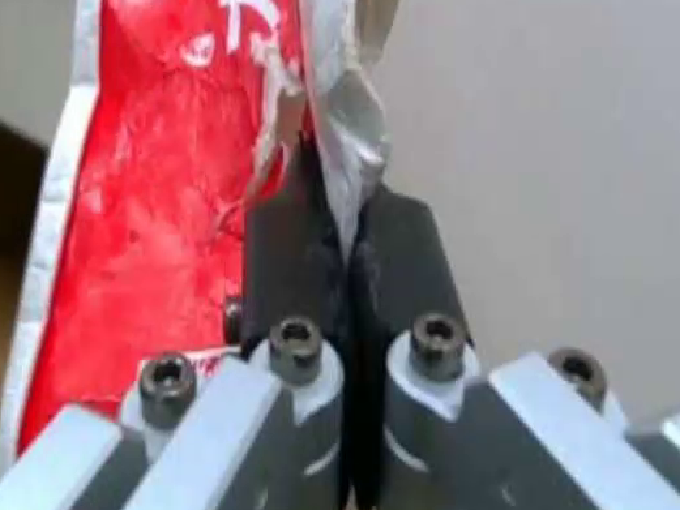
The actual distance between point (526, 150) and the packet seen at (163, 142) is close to six hundred fifty-four millimetres.
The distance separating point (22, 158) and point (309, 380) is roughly nine hundred fourteen millimetres.
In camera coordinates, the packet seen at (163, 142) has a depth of one hundred fifty-six millimetres.
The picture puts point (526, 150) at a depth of seven hundred fifty-four millimetres.
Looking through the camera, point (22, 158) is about eight hundred seventy-eight millimetres away.
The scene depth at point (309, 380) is ninety-five millimetres.
